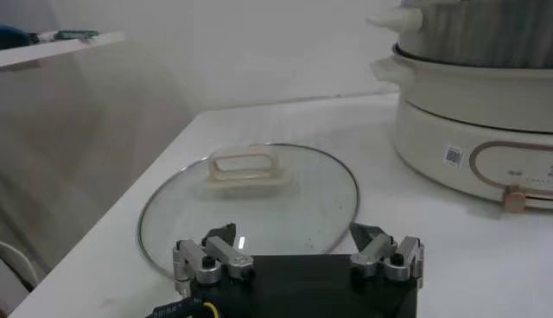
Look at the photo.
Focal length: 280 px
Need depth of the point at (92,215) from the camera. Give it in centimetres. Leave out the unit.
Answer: 96.3
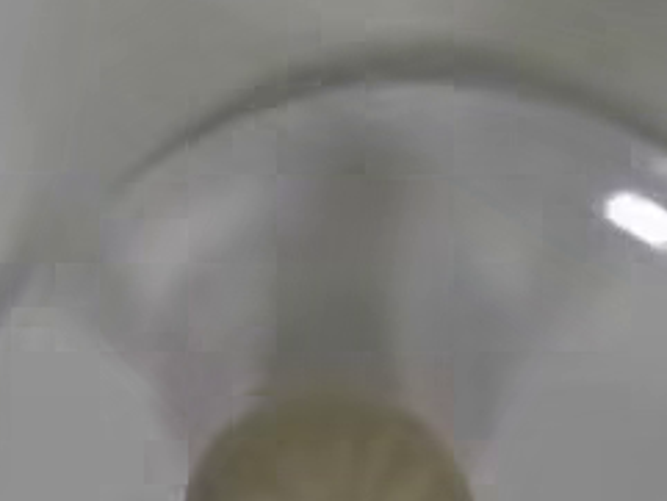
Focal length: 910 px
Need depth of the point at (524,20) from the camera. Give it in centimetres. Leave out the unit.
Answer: 32.4
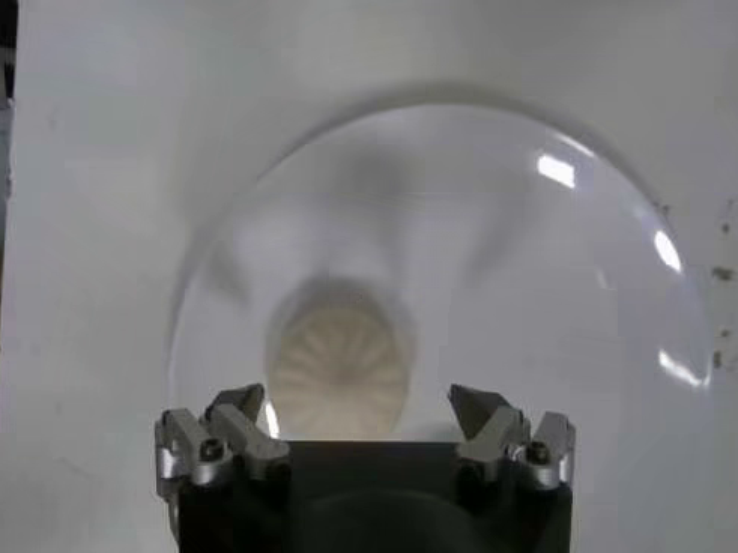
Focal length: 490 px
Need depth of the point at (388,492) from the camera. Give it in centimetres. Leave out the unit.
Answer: 14.2
